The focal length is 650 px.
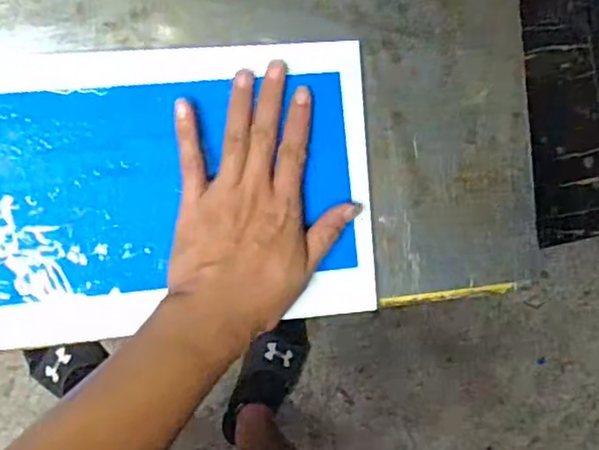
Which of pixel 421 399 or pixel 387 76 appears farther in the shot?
pixel 421 399

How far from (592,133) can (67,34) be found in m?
0.530

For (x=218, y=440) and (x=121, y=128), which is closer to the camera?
(x=121, y=128)

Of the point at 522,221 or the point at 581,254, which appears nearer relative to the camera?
the point at 522,221

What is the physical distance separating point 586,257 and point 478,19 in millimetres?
964

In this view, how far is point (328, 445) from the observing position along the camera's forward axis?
1273 mm

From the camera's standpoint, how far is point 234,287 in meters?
0.412

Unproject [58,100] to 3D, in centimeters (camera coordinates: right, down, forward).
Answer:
(-16.7, -8.6, 45.3)

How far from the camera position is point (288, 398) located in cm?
125.1

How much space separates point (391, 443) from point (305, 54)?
102.1cm

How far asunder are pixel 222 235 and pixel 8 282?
162mm

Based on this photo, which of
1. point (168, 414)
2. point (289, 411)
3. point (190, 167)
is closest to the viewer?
point (168, 414)

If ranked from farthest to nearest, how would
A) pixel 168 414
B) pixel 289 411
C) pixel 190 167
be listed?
pixel 289 411 → pixel 190 167 → pixel 168 414

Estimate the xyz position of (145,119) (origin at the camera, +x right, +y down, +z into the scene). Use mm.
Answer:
(-109, -75, 461)

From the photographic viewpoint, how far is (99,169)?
46.3cm

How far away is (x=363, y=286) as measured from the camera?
485 mm

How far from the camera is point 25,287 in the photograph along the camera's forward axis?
466 millimetres

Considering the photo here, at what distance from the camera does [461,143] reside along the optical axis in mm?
494

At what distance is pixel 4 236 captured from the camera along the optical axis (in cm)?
46.0

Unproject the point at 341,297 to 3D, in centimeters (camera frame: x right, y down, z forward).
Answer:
(3.2, 5.4, 48.2)

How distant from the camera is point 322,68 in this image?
46.8 cm

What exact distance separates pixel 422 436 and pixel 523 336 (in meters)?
0.289

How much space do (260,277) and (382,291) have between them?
0.381 ft
